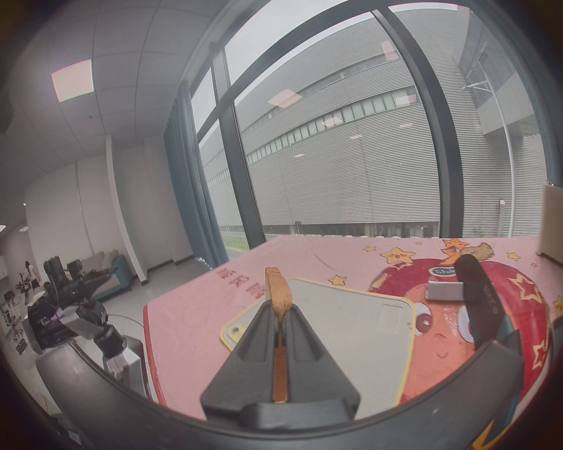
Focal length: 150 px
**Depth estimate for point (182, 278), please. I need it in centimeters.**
About 214.0 centimeters.

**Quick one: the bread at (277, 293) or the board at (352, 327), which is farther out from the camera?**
The board, it's more distant.

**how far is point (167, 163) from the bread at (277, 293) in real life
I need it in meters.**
Estimated: 3.719 meters.

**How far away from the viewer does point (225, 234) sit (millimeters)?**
Around 2067 millimeters.

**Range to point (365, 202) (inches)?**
Looks like 31.9 inches.

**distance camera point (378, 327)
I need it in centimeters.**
About 15.9 centimeters.

